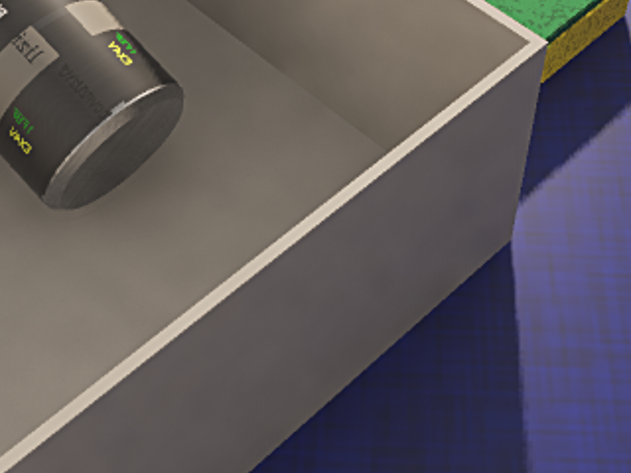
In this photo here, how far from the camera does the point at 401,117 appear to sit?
20.76 inches

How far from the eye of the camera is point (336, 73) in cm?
54.7

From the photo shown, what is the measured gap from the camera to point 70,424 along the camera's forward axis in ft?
1.143

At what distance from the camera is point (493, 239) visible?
0.512 m

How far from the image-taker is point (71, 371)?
0.491 m

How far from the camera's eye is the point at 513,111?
1.463ft

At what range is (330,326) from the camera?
0.441 m
